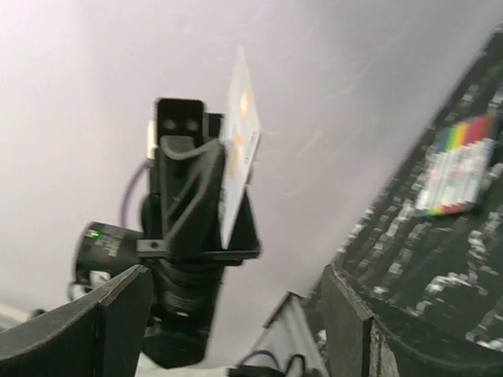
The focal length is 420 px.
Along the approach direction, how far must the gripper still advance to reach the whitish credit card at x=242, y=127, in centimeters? ~7.5cm
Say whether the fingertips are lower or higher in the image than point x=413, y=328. higher
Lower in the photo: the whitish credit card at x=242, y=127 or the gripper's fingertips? the gripper's fingertips
